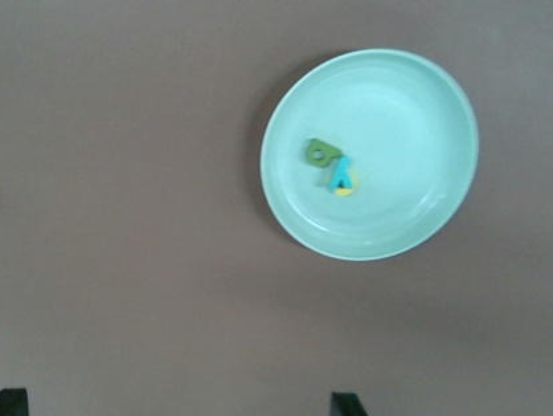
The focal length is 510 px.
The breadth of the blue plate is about 19.8 centimetres.
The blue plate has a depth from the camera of 47.5 centimetres.
